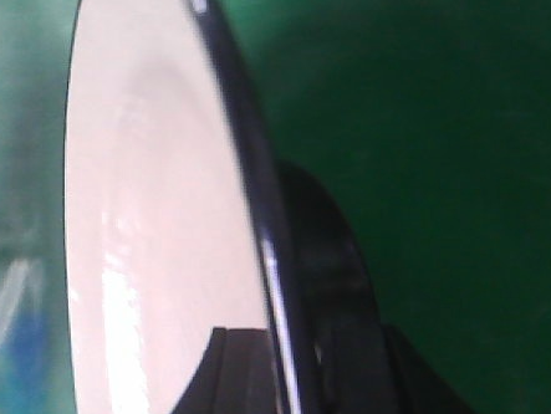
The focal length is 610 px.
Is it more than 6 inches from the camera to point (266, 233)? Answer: no
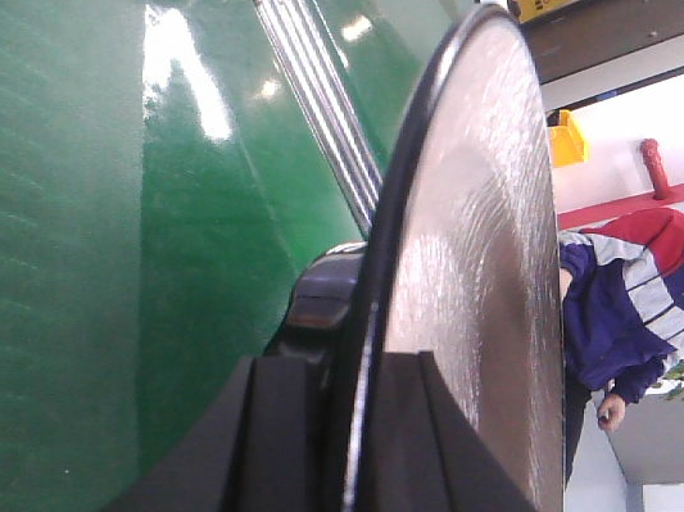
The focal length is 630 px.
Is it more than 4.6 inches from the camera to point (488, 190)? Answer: yes
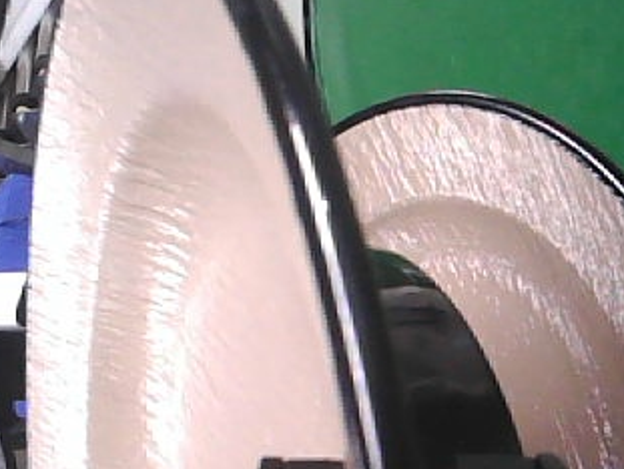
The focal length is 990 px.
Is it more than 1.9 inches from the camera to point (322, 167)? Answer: yes
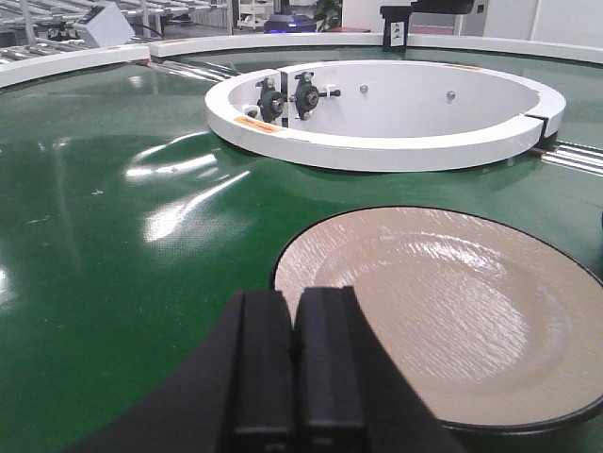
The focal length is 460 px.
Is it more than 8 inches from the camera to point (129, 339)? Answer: yes
